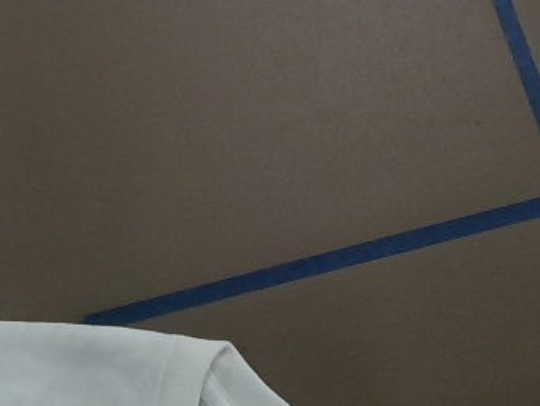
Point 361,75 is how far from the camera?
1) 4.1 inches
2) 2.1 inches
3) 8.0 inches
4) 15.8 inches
4) 15.8 inches

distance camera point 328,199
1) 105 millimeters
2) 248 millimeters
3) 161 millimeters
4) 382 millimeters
4) 382 millimeters

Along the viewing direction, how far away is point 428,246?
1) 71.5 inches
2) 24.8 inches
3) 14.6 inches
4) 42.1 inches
3) 14.6 inches

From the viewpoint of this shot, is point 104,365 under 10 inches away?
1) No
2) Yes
1) No

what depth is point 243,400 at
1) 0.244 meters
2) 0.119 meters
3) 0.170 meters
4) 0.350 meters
4) 0.350 meters

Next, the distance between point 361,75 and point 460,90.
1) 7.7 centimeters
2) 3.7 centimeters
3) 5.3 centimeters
3) 5.3 centimeters

